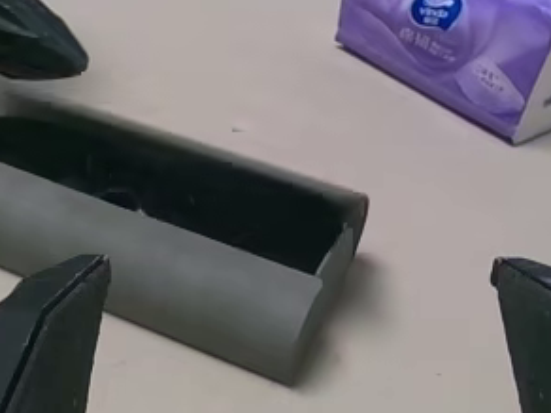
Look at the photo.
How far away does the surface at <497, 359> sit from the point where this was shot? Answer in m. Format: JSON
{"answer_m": 0.232}
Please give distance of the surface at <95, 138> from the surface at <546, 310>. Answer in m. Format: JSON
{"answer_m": 0.181}
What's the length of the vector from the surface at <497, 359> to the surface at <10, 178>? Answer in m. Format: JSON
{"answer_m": 0.163}
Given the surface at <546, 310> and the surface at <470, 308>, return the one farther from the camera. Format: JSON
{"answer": "surface at <470, 308>"}
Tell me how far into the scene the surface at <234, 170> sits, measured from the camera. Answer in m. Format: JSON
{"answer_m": 0.242}
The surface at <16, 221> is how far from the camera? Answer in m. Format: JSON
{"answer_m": 0.228}
